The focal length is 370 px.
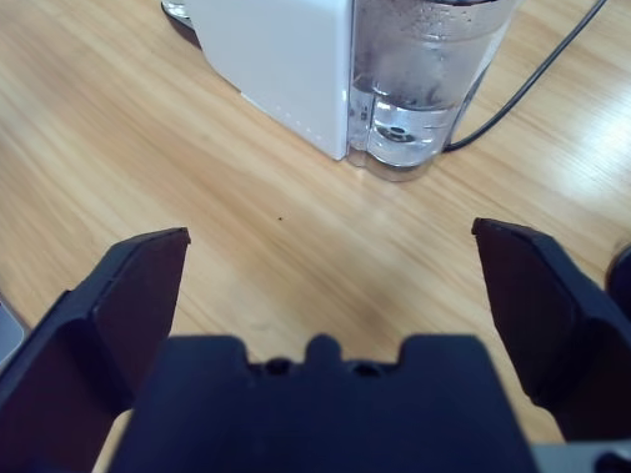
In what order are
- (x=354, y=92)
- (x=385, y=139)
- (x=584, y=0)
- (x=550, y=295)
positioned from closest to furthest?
(x=550, y=295)
(x=354, y=92)
(x=385, y=139)
(x=584, y=0)

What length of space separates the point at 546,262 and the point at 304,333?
0.215m

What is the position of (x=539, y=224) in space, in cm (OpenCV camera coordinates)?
(18.4, -1.0, 30.3)

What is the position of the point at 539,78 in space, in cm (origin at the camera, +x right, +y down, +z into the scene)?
(21.6, -15.3, 35.8)

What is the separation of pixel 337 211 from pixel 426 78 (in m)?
0.130

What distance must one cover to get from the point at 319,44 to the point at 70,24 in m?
0.354

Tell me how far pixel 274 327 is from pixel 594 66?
15.56 inches

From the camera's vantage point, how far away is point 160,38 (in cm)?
40.5

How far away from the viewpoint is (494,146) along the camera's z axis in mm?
333

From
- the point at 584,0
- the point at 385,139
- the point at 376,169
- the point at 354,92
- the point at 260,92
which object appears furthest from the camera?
the point at 584,0

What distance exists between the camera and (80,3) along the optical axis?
1.421 feet

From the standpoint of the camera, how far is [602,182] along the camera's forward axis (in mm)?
314

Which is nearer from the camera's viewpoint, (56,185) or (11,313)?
(11,313)

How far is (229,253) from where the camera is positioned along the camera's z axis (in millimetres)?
305

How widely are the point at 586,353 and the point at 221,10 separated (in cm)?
31.1

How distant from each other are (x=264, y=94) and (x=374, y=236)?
0.525 ft

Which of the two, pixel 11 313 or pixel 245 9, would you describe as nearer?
pixel 245 9

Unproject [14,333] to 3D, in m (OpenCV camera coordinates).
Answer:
(-0.228, 0.074, 0.279)

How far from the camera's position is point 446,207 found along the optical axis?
1.025ft

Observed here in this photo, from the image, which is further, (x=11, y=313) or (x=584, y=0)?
(x=584, y=0)

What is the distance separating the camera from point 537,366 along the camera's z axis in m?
0.083

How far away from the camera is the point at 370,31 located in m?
0.204

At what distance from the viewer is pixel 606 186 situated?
1.025ft
